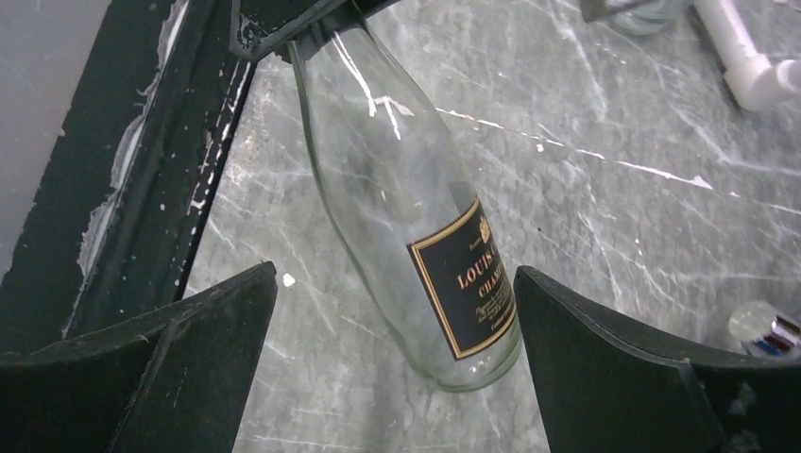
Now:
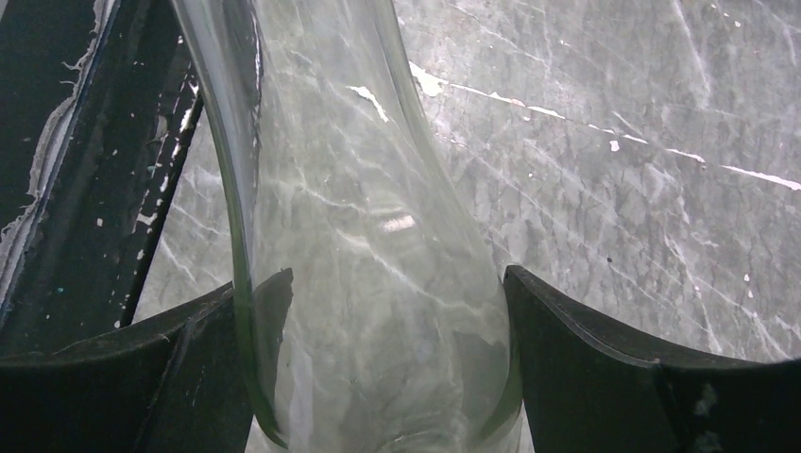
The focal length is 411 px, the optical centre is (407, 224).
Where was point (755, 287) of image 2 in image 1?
[643, 247]
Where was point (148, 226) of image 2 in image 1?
[199, 209]
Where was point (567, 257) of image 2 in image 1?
[508, 227]
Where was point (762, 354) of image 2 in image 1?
[650, 295]
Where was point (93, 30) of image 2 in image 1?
[156, 66]
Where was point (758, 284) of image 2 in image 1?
[645, 245]
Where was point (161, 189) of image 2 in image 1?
[209, 182]
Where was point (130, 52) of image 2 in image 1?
[184, 82]
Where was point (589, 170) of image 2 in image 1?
[522, 165]
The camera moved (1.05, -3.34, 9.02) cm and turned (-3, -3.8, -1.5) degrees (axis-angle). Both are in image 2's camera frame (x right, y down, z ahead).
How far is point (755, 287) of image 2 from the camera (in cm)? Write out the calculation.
In image 1: (643, 247)
Lens distortion: small
Corrected for the turn = (643, 247) rotated by (3, 3.8, 1.5) degrees = (680, 233)
Disparity in x = 680 − 755 = -75 px
Pixels from centre = 680 − 407 = 273 px
Depth = (focal length × move right − pixels from centre × move ahead) / disparity = (411 × 1.05 − 273 × 9.02) / (-75) = (431.55 − 2462.46) / (-75) = -2030.91 / (-75) = 27.1 cm
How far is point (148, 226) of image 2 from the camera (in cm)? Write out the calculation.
In image 1: (199, 209)
Lens distortion: small
Corrected for the turn = (199, 209) rotated by (3, 3.8, 1.5) degrees = (232, 183)
Disparity in x = 232 − 148 = 84 px
Pixels from centre = 232 − 407 = -175 px
Depth = (focal length × move right − pixels from centre × move ahead) / disparity = (411 × 1.05 − (-175) × 9.02) / 84 = (431.55 − (-1578.5)) / 84 = 2010.05 / 84 = 23.9 cm
